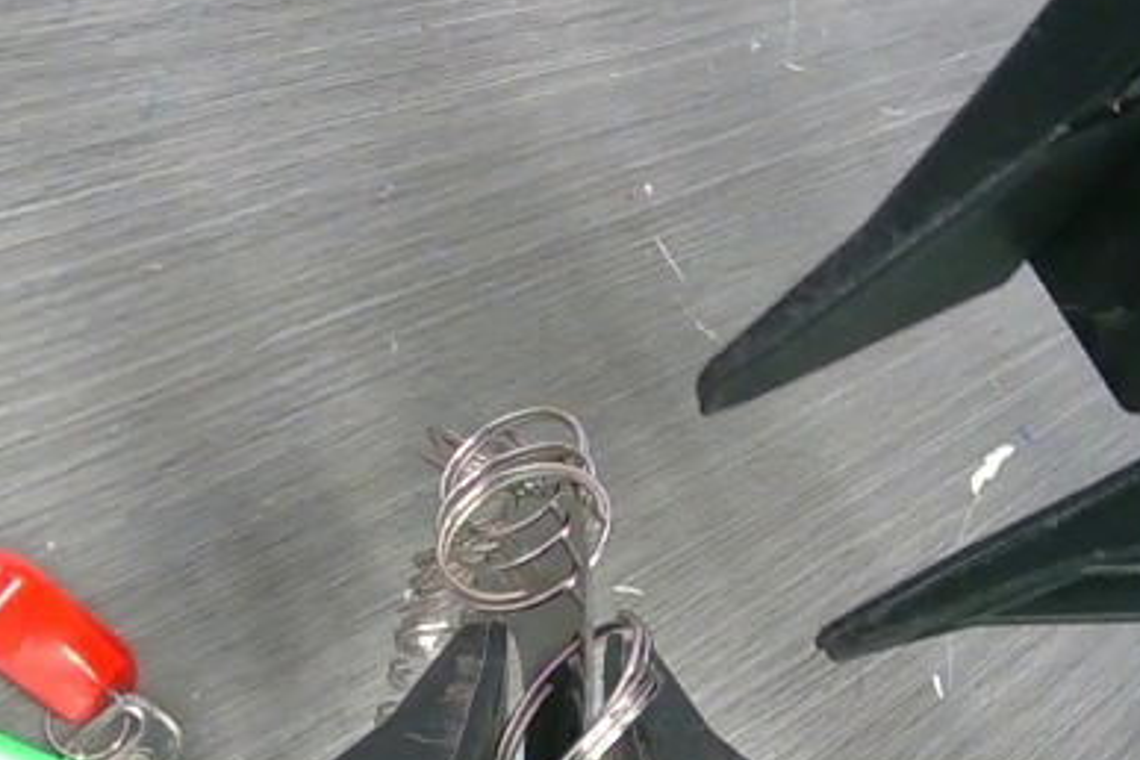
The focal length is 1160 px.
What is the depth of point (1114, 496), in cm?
17.0
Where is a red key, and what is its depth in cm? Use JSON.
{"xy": [10, 614], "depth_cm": 25.5}
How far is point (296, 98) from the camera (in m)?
0.33
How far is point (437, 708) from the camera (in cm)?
11.2
